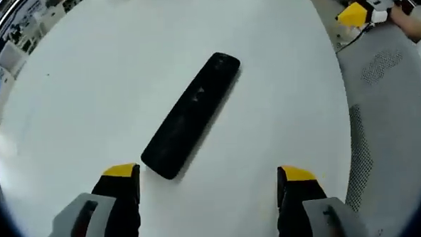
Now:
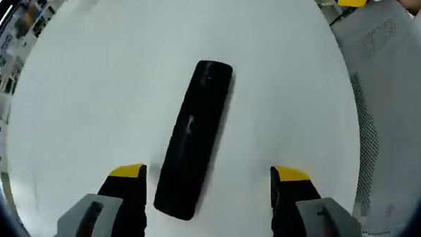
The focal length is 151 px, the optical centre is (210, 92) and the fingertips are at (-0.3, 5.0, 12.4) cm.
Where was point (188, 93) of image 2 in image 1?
[197, 78]
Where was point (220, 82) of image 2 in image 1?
[227, 69]
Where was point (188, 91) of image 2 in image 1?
[197, 77]
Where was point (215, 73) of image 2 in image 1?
[226, 63]
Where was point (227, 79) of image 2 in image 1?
[233, 68]
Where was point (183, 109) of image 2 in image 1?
[188, 91]
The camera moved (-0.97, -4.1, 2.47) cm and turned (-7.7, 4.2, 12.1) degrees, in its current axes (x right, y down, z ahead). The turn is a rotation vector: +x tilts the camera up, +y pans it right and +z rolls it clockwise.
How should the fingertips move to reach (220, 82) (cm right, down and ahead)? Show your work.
Match in image 1: (227, 69)
Lens distortion: small
Corrected for the turn = (227, 69) rotated by (7.7, -4.2, -12.1) degrees = (209, 46)
Parallax in y = 46 - 82 = -36 px
Pixels from centre = 46 - 92 = -46 px
Depth = (focal length * move down - pixels from centre * move ahead) / parallax = (151 * (-4.1) - (-46) * 2.47) / (-36) = (-619.1 - (-113.62)) / (-36) = -505.48 / (-36) = 14.0 cm
Right of the camera = (x - centre x) * depth / focal length = (220 - 210) * 14.0 / 151 = 0.9 cm
Down from the camera = (y - centre y) * depth / focal length = (82 - 92) * 14.0 / 151 = -0.9 cm
Offset = (right, down, depth) - fingertips = (0.9, -0.9, 14.0) - (-0.3, 5.0, 12.4) = (1.2, -5.9, 1.6) cm
If I closed now, would that point be between the fingertips? no
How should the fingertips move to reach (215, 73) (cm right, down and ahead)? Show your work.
Match in image 1: (226, 63)
Lens distortion: small
Corrected for the turn = (226, 63) rotated by (7.7, -4.2, -12.1) degrees = (207, 40)
Parallax in y = 40 - 73 = -33 px
Pixels from centre = 40 - 92 = -52 px
Depth = (focal length * move down - pixels from centre * move ahead) / parallax = (151 * (-4.1) - (-52) * 2.47) / (-33) = (-619.1 - (-128.44)) / (-33) = -490.66 / (-33) = 14.9 cm
Right of the camera = (x - centre x) * depth / focal length = (215 - 210) * 14.9 / 151 = 0.5 cm
Down from the camera = (y - centre y) * depth / focal length = (73 - 92) * 14.9 / 151 = -1.9 cm
Offset = (right, down, depth) - fingertips = (0.5, -1.9, 14.9) - (-0.3, 5.0, 12.4) = (0.8, -6.9, 2.5) cm
If I closed now, would that point be between the fingertips? no
